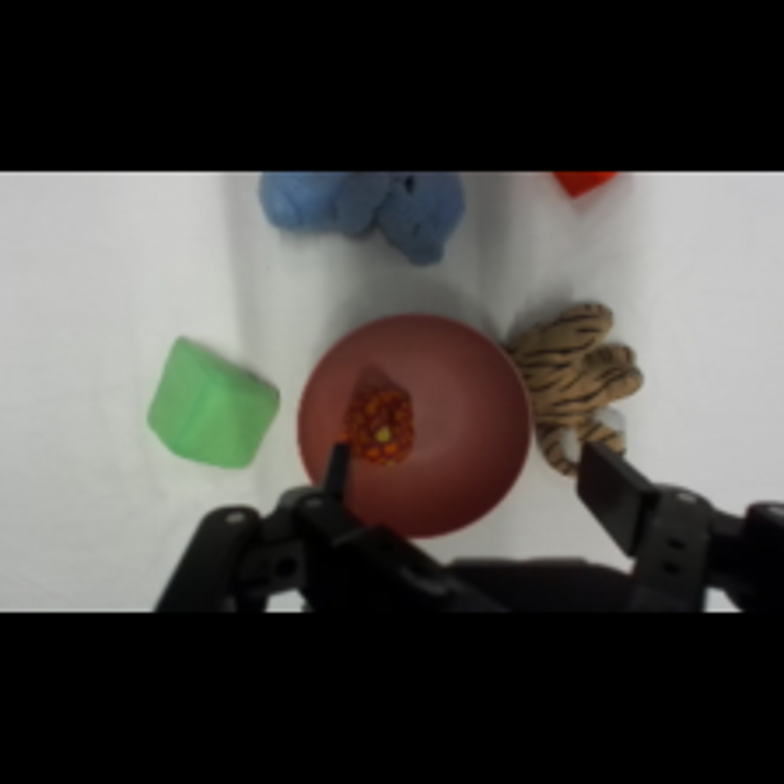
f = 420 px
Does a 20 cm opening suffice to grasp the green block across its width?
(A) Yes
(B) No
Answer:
(A)
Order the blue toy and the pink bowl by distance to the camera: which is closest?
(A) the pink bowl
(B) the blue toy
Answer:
(B)
